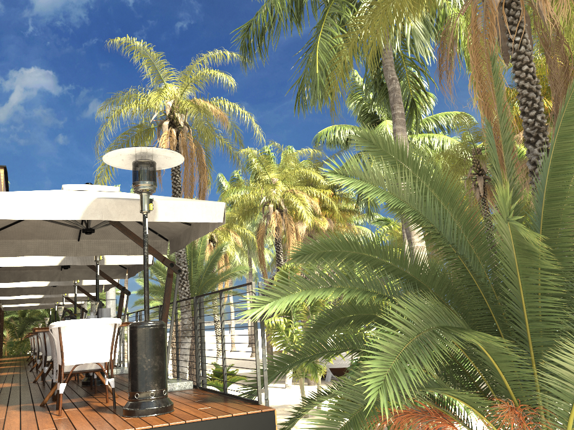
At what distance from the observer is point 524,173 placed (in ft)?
62.2

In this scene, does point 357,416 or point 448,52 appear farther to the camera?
point 448,52

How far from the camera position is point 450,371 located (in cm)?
514

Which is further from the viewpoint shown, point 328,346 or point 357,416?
point 328,346

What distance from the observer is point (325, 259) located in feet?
19.4

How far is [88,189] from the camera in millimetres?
5889

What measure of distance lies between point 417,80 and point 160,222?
10.6 meters

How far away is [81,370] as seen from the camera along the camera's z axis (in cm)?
522

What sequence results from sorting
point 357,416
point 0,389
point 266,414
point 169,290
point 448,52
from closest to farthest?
point 357,416
point 266,414
point 169,290
point 0,389
point 448,52

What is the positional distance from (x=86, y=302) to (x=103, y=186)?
27.8 meters

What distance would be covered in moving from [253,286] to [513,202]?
2468 mm

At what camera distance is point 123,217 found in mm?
5097

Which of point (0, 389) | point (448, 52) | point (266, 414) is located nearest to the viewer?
point (266, 414)

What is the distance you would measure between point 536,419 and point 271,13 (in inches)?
507

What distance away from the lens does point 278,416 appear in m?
14.5

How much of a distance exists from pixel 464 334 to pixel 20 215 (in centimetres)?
372

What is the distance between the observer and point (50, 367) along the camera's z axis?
876cm

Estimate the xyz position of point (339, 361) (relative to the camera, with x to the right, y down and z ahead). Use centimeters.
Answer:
(223, 620, 2324)

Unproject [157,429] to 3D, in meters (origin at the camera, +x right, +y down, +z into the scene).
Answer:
(-0.90, 1.49, 3.83)

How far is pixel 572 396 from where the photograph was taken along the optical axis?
411 centimetres

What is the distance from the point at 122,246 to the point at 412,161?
4064mm

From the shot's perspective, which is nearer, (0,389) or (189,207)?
(189,207)

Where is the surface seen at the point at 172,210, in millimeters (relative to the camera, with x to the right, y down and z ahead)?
(-1107, -45, 5312)
